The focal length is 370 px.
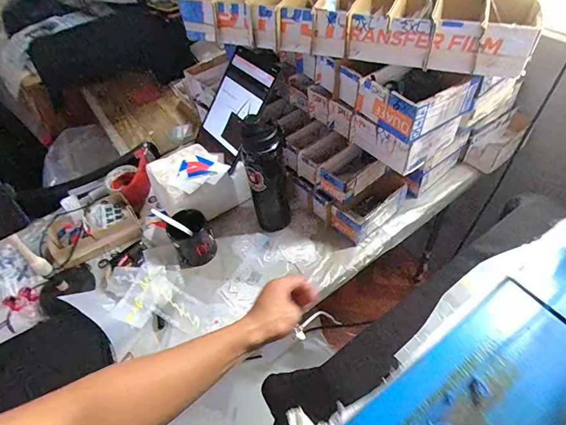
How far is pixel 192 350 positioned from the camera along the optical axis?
1.467 feet

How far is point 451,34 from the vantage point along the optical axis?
1.816ft

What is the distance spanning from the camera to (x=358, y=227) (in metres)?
0.74

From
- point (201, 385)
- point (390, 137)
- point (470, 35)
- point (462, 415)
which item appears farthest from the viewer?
point (390, 137)

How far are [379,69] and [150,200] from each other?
24.77 inches

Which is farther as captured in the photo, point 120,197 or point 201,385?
point 120,197

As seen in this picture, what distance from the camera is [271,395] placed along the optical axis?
536 millimetres

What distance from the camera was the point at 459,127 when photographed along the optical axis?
2.337ft

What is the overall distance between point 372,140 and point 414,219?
0.23 meters

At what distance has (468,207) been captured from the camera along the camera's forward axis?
1.02 meters

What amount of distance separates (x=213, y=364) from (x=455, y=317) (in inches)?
11.44

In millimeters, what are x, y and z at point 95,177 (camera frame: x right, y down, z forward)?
(-503, -95, 981)

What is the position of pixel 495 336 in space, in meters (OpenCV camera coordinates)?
(0.223, 0.131, 0.383)

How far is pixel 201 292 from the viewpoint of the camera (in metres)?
0.74

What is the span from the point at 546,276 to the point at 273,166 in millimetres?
534

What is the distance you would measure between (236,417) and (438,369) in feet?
2.02

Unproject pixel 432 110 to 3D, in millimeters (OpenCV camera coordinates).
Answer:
(236, -161, 576)

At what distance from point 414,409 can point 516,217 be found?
0.44 meters

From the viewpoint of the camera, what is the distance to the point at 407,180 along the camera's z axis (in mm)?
810

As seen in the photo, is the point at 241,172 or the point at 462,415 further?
the point at 241,172

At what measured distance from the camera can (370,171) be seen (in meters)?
0.73

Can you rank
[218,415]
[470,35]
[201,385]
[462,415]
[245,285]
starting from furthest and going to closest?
[218,415], [245,285], [470,35], [201,385], [462,415]

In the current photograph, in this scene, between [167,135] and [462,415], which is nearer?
[462,415]
